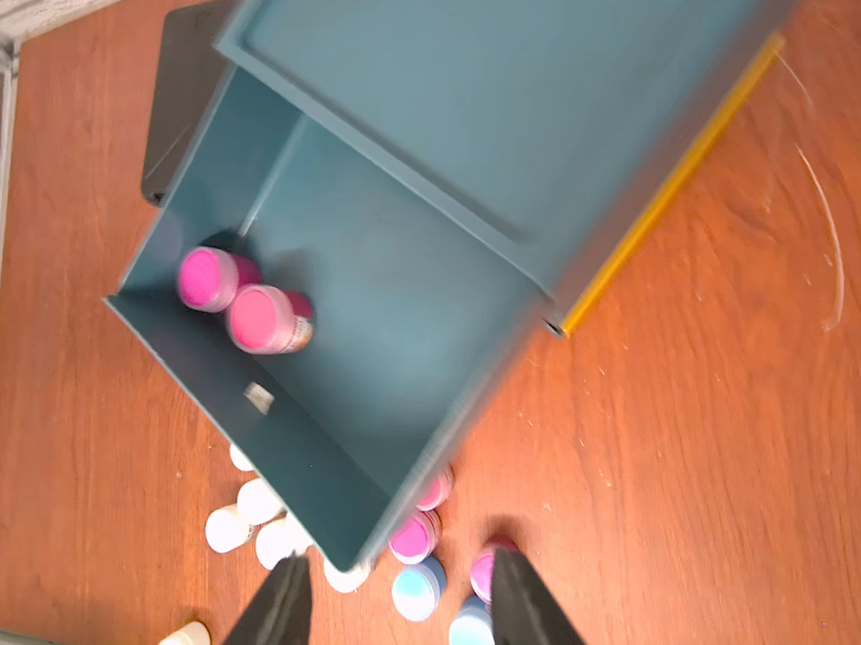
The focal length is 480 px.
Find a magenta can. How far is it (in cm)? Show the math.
Location: (268, 314)
Opposite edges: (228, 319), (312, 319)
Size in the image = 312 - 228 = 84 px
Physical size ≈ 4.4 cm
Distance from the camera = focal length * physical size / size in the image = 480 * 4.4 / 84 = 25.1 cm
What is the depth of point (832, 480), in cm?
30.2
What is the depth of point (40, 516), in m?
0.533
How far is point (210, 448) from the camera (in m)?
0.464
